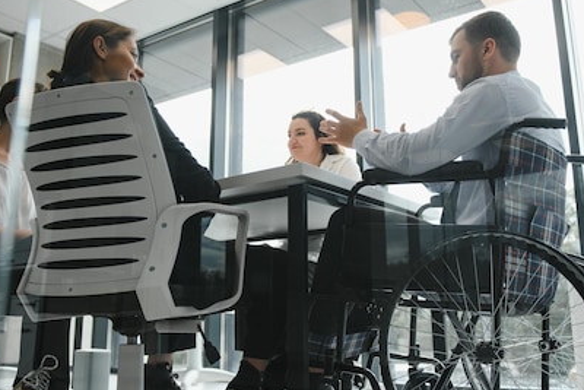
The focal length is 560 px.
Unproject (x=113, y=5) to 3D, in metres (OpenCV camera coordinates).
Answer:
(-0.65, -0.69, 2.02)

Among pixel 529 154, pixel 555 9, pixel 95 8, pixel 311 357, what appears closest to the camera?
pixel 555 9

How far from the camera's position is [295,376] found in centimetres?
144

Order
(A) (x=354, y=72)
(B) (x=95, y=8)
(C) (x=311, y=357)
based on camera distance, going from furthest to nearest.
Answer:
(A) (x=354, y=72)
(B) (x=95, y=8)
(C) (x=311, y=357)

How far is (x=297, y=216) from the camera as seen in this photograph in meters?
1.53

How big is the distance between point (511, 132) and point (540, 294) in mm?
330

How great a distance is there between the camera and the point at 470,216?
115 centimetres

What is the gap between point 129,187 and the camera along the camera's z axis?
55.4 inches

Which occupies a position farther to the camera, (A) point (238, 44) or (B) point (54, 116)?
(A) point (238, 44)

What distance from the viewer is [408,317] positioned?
118 cm

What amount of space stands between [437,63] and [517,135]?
0.28 meters

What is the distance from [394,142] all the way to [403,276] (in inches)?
13.2

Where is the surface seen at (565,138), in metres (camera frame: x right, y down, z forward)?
(0.41, -0.08, 0.82)

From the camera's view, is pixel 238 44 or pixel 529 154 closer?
pixel 529 154

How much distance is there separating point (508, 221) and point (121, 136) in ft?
3.06

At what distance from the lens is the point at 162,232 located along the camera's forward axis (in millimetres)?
1395

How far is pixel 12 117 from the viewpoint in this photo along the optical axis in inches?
55.0

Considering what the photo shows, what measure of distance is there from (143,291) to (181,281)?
0.09m

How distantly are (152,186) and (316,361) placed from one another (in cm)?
61

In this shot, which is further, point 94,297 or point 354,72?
point 354,72

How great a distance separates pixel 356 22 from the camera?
111 inches

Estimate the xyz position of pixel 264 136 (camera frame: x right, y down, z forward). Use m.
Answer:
(-0.14, -0.31, 2.90)

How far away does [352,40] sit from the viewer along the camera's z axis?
2.73 m
